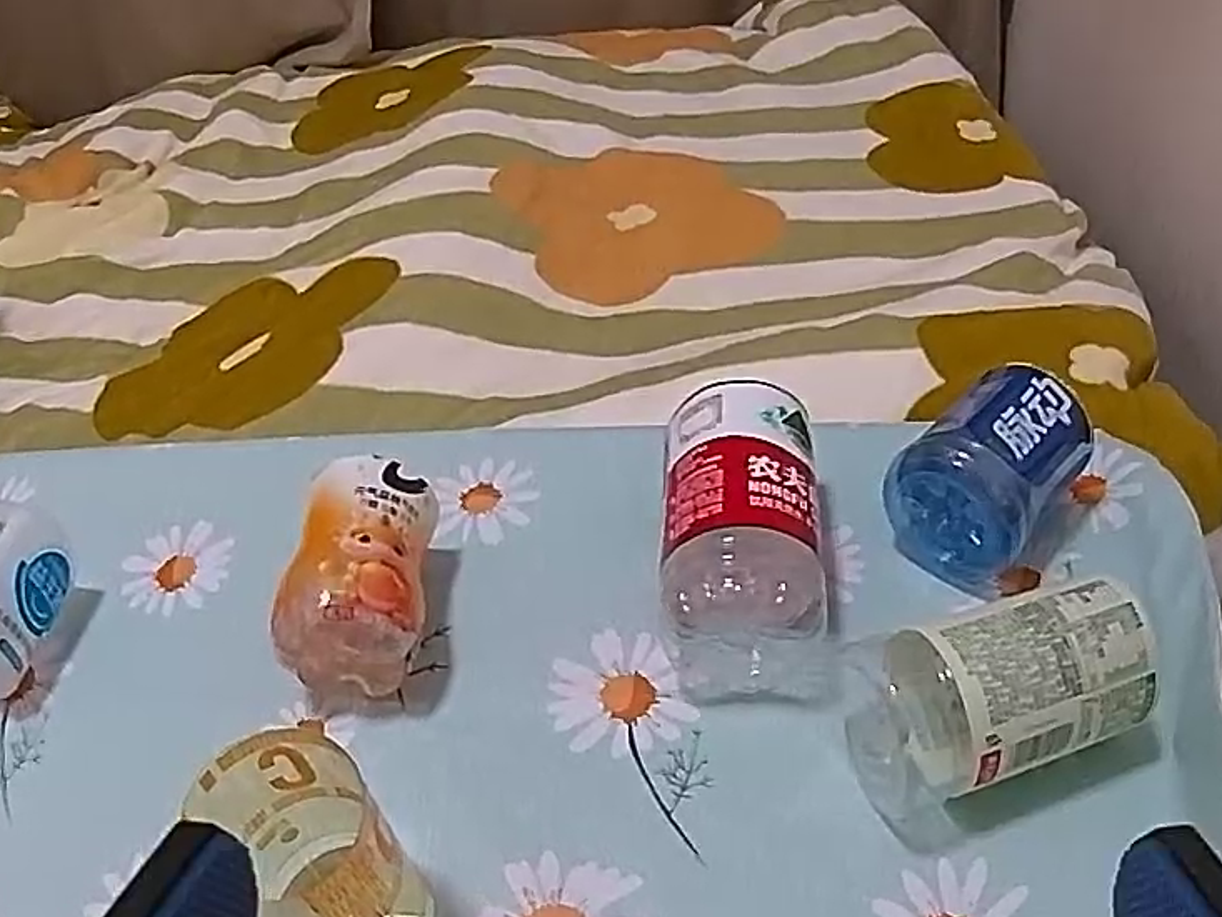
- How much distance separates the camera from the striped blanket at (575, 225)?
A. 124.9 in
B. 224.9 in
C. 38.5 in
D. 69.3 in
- C.
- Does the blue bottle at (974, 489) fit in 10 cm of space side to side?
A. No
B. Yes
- B.
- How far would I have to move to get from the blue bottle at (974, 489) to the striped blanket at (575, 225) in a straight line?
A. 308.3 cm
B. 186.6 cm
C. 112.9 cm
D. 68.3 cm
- D.
